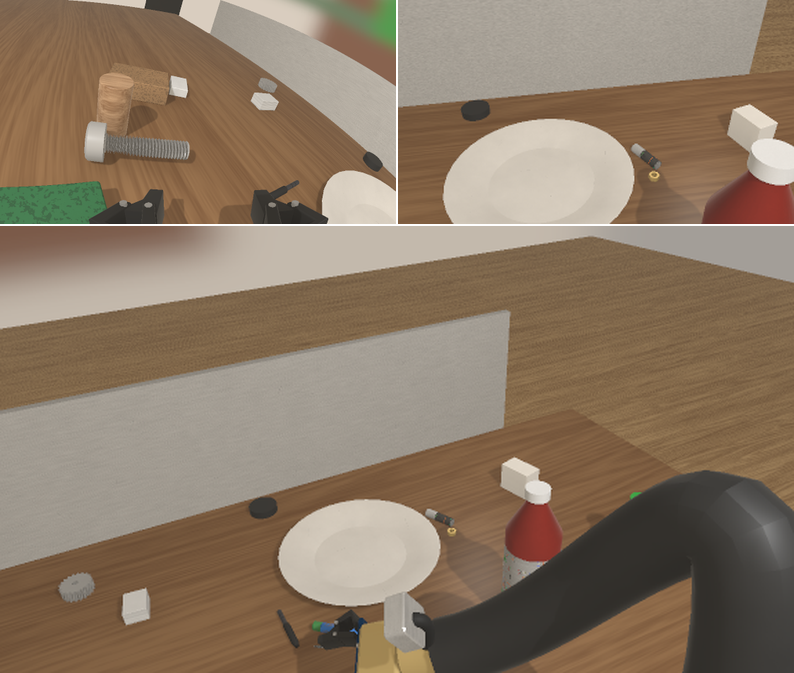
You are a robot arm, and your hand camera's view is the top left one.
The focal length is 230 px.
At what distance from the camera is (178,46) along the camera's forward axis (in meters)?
0.616

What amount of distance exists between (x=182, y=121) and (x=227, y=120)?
0.076 metres

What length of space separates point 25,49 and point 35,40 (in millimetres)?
58

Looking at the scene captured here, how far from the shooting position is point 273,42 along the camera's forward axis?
960 millimetres

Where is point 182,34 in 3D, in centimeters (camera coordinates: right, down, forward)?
(-5.5, -27.8, 77.3)

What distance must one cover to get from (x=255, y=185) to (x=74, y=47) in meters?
0.432

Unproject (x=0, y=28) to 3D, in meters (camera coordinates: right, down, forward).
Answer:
(-0.521, -0.215, 0.403)

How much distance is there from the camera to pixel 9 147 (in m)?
0.169

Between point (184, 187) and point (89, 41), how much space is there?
0.427m

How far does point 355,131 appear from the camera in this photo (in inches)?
25.61

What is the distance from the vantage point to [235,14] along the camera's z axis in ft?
3.843

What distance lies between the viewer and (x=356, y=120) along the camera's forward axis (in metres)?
0.648

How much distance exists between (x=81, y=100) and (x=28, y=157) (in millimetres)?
121

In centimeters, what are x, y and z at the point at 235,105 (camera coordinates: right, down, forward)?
(6.9, -1.2, 40.1)

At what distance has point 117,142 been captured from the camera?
0.658 feet

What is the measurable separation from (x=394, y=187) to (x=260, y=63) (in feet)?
2.731

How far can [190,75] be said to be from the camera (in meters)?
0.458

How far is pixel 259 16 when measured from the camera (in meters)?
1.020
